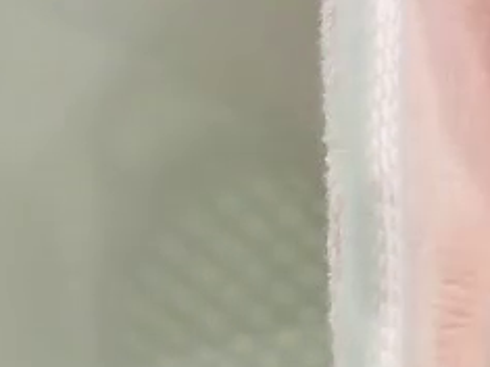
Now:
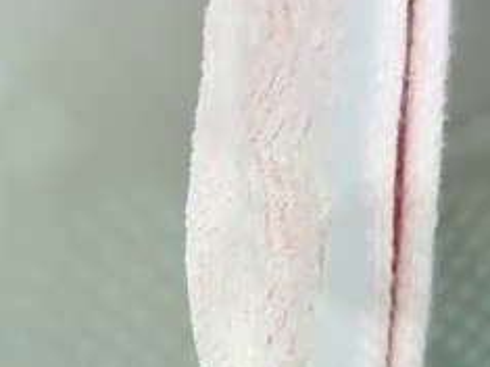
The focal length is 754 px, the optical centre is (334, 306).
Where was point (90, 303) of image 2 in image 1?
[205, 301]
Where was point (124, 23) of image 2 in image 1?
[231, 9]
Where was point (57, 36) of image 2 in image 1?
[161, 24]
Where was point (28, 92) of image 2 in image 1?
[133, 83]
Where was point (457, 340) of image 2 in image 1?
out of view
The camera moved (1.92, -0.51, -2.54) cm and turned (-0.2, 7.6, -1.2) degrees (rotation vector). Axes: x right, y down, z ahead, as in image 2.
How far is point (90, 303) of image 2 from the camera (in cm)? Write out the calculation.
Same point in image 1: (205, 301)
Lens distortion: too large to triangulate
Estimated depth ≈ 51.5 cm
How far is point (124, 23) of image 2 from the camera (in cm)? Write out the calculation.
Same point in image 1: (231, 9)
Lens distortion: too large to triangulate
Estimated depth ≈ 46.9 cm
